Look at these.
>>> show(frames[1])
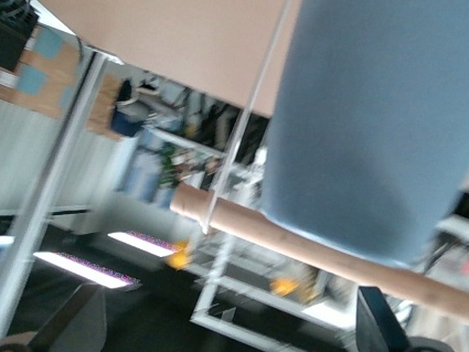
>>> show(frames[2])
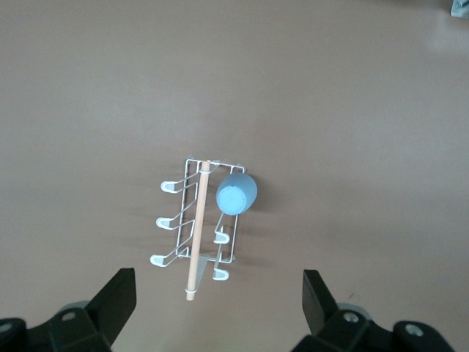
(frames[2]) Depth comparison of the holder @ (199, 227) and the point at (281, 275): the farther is the point at (281, 275).
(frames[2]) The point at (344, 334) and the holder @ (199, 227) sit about 16 inches from each other.
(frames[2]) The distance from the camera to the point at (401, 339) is 4 inches.
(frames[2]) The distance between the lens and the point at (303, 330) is 27 inches.
